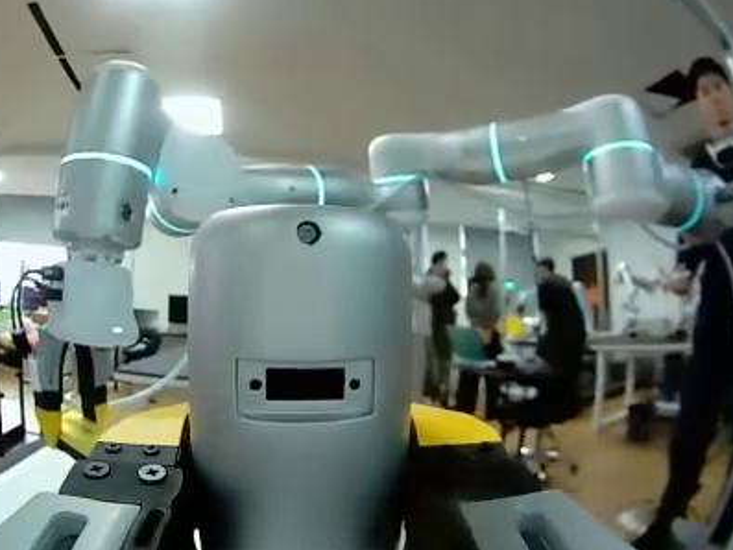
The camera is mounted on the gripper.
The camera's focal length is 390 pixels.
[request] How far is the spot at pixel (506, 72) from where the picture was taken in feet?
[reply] 8.0 ft
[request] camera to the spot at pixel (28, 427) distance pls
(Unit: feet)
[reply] 5.8 ft
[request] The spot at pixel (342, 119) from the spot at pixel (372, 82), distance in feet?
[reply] 2.0 ft
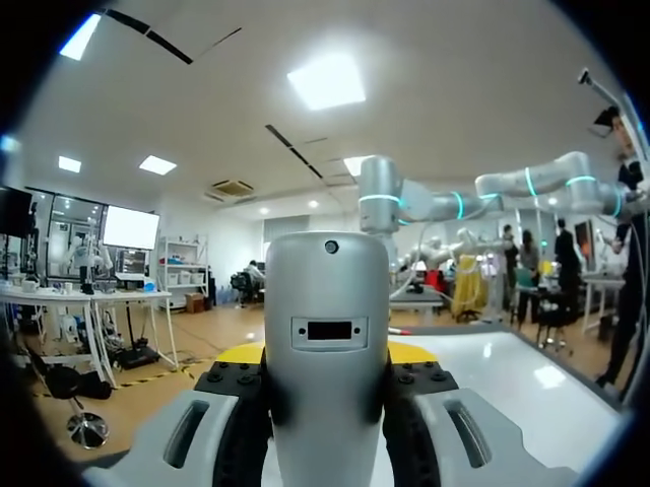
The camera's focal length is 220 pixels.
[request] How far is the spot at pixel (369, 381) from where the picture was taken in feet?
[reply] 0.2 ft
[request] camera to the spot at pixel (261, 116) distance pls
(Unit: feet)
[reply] 6.5 ft
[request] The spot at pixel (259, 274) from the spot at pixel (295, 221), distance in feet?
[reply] 5.5 ft
